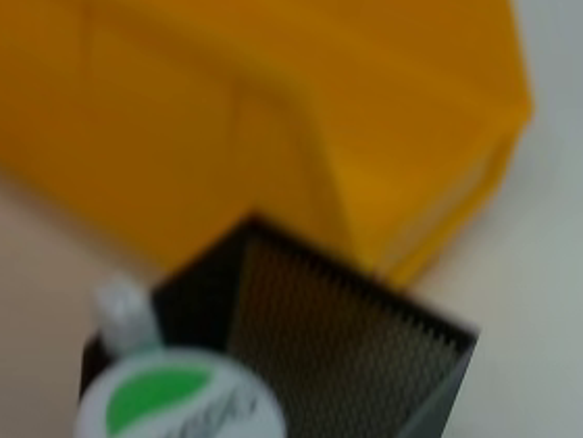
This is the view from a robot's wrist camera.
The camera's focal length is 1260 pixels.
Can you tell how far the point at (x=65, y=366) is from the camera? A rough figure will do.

I'd say 44 centimetres.

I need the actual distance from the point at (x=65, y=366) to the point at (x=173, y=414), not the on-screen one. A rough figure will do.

Approximately 25 centimetres.

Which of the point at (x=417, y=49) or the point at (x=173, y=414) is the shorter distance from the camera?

The point at (x=173, y=414) is closest.

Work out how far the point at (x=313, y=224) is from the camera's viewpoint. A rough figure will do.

41 centimetres, roughly.

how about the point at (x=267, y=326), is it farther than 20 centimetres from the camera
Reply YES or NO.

YES.

